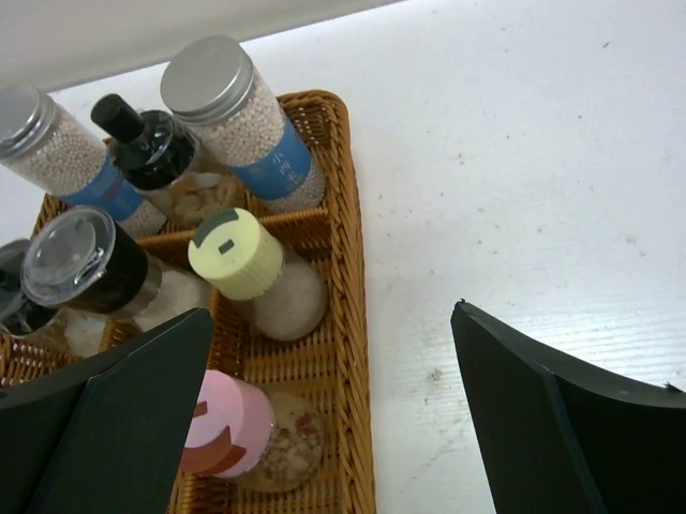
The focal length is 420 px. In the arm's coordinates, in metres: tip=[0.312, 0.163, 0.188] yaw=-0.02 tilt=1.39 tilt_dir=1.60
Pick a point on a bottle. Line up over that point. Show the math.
Bottle: at (268, 281)
Going straight down, the gripper lands at: (404, 403)
Error right in the picture: about -0.063 m
Error up in the picture: about 0.058 m
Picture right, in the arm's axes = (cos(yaw), sin(yaw)) = (cos(-0.02), sin(-0.02)) = (1.000, -0.020)
Picture up, in the arm's axes = (-sin(yaw), cos(yaw)) = (0.020, 1.000)
Move = error right * picture right + error up * picture up = -0.063 * (1.000, -0.020) + 0.058 * (0.020, 1.000) = (-0.062, 0.059) m
Goal = tip + move = (0.312, 0.163) + (-0.062, 0.059) = (0.250, 0.222) m
Length of the move = sqrt((-0.062)^2 + 0.059^2) = 0.086 m
Lined up to begin with (within 0.02 m)? 0.086 >= 0.02, so no
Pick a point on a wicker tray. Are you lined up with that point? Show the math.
Wicker tray: at (323, 368)
Going straight down, the gripper lands at: (404, 403)
Error right in the picture: about -0.057 m
Error up in the picture: about 0.026 m
Picture right, in the arm's axes = (cos(yaw), sin(yaw)) = (cos(-0.02), sin(-0.02)) = (1.000, -0.020)
Picture up, in the arm's axes = (-sin(yaw), cos(yaw)) = (0.020, 1.000)
Move = error right * picture right + error up * picture up = -0.057 * (1.000, -0.020) + 0.026 * (0.020, 1.000) = (-0.056, 0.027) m
Goal = tip + move = (0.312, 0.163) + (-0.056, 0.027) = (0.256, 0.190) m
Length of the move = sqrt((-0.056)^2 + 0.027^2) = 0.062 m
Lined up (within 0.02 m)? 0.062 >= 0.02, so no
